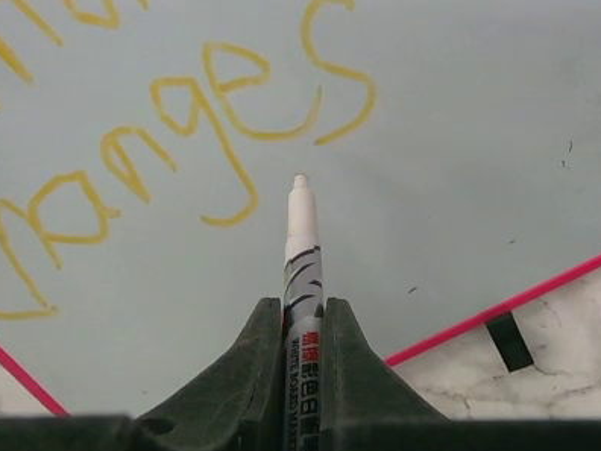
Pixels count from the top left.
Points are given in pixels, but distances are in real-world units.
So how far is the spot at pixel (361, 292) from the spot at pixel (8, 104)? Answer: Looks like 17.2cm.
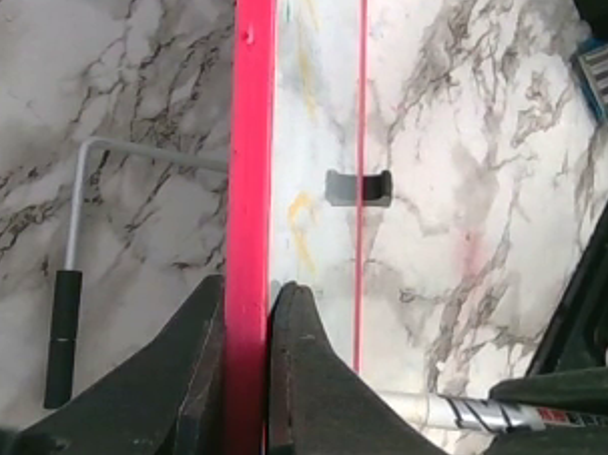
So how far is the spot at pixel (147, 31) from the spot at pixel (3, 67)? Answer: Looks like 6.9cm.
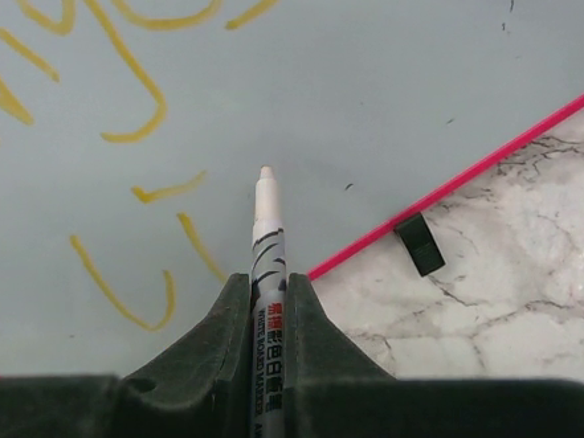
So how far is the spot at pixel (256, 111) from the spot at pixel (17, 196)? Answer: Looks like 9.3cm.
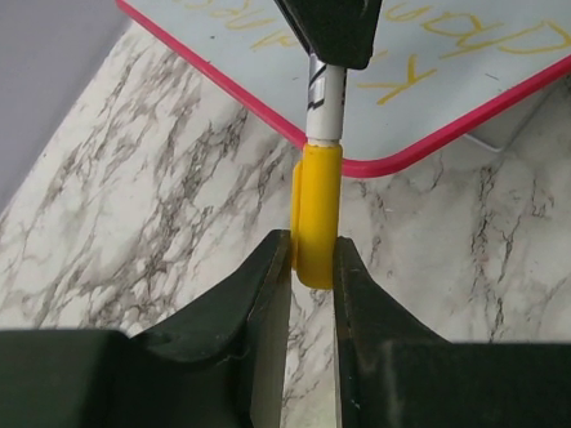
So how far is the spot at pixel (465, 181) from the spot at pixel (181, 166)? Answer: Looks like 30.5cm.
